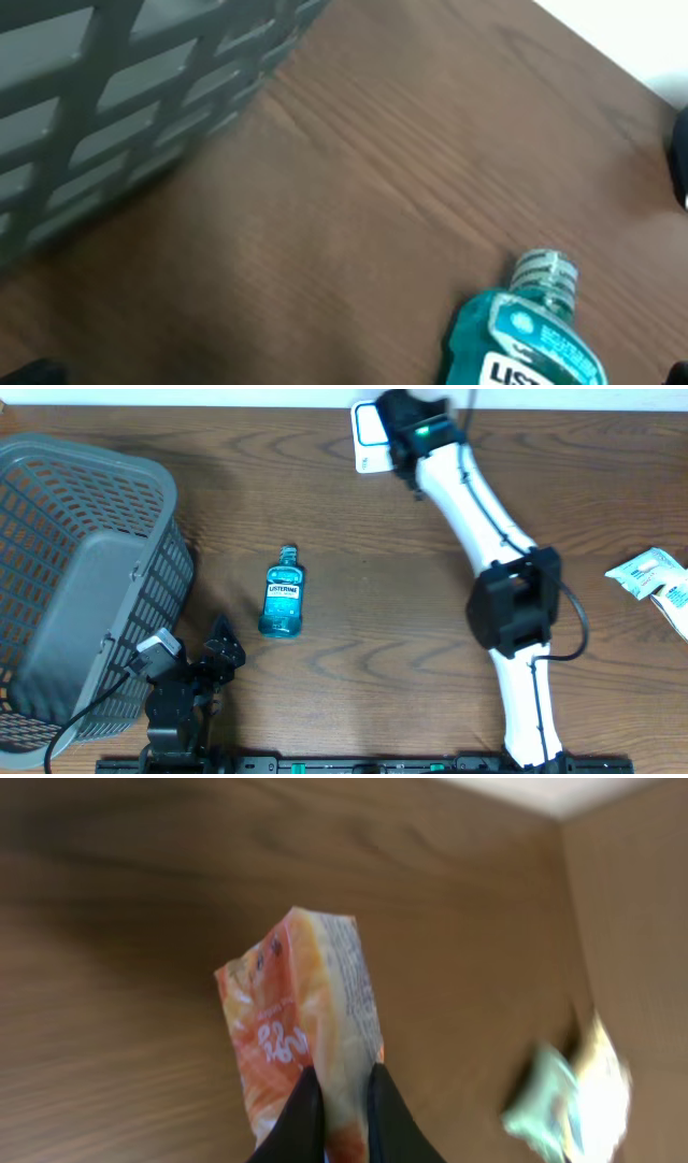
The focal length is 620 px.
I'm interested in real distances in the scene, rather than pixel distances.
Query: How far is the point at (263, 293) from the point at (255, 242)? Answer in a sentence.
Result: They're about 2.4 centimetres apart.
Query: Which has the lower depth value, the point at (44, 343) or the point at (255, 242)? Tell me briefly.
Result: The point at (44, 343), by the look of it.
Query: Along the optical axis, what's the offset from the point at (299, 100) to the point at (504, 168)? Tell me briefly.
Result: 6.0 centimetres more distance.
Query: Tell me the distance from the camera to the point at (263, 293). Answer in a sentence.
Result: I'd estimate 25.0 centimetres.
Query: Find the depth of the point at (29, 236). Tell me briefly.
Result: Depth: 18.0 centimetres.
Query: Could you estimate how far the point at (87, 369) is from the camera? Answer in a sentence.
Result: The camera is 20.2 centimetres from the point at (87, 369).
